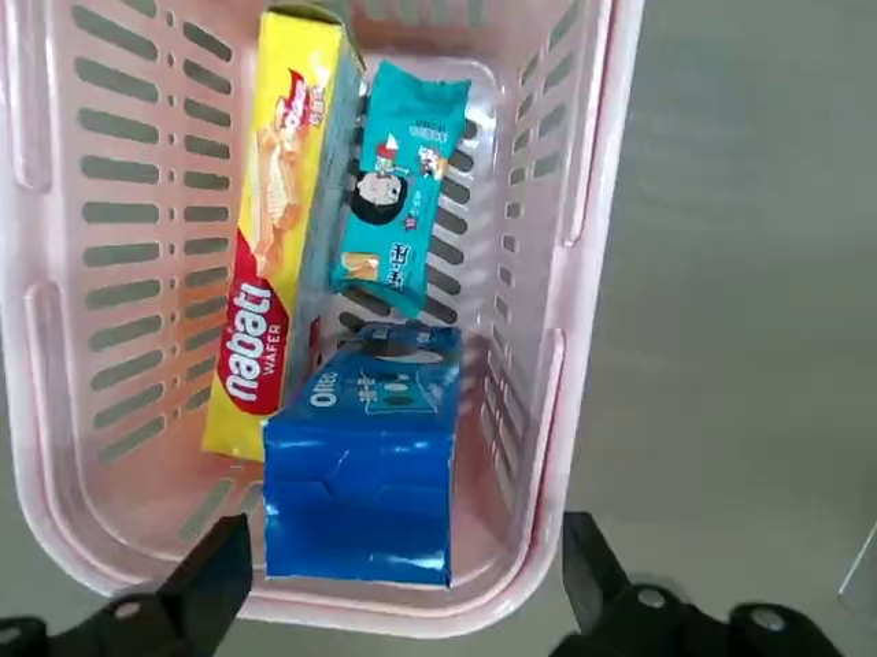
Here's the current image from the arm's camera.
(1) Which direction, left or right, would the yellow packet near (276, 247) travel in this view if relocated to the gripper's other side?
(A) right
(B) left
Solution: (A)
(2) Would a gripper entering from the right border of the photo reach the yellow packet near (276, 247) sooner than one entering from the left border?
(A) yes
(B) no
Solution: (B)
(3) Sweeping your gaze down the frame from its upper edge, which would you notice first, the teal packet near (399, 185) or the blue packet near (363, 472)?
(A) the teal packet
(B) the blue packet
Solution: (A)
